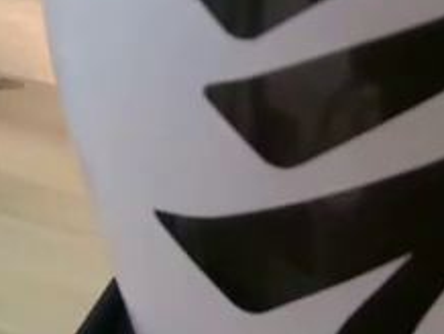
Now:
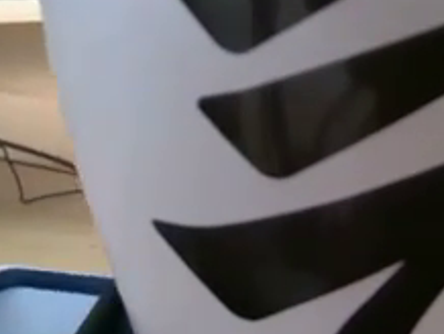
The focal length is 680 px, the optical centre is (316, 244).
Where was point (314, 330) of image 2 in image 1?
moved
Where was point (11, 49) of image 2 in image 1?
out of view
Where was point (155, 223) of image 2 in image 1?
on the gripper
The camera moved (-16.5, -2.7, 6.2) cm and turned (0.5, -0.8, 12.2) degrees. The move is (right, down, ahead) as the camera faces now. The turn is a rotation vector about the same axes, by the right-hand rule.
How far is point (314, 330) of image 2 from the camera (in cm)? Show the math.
Match in image 1: it moved, so can't triangulate
Estimated depth ≈ 6.3 cm
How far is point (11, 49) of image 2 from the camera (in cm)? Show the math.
Match in image 1: out of view, so can't triangulate
Estimated depth ≈ 62.3 cm
